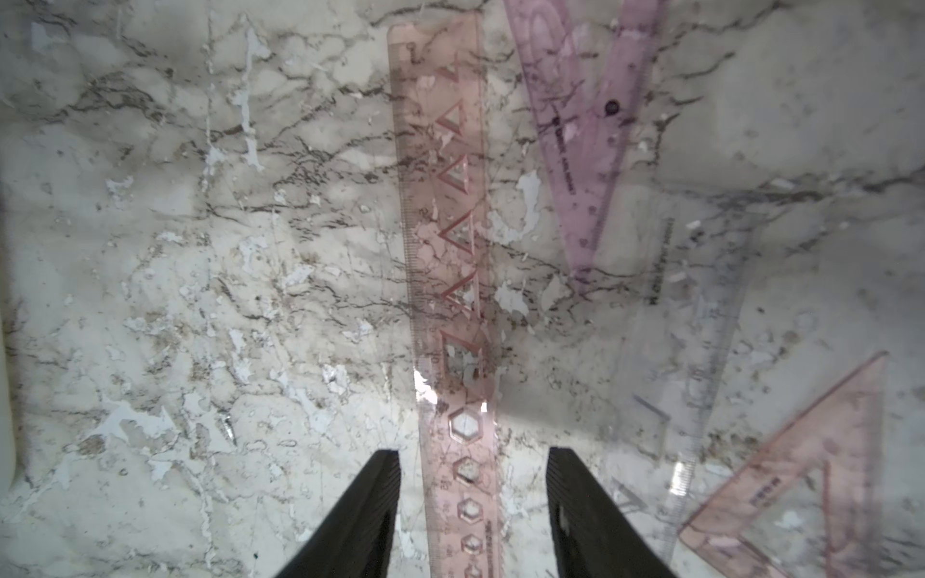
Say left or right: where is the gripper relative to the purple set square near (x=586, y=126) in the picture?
left
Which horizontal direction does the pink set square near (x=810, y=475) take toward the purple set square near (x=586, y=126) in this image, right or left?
left
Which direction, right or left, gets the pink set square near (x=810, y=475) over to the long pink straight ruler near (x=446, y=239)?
left
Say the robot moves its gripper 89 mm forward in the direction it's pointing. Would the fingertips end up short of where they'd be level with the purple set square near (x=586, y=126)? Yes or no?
no
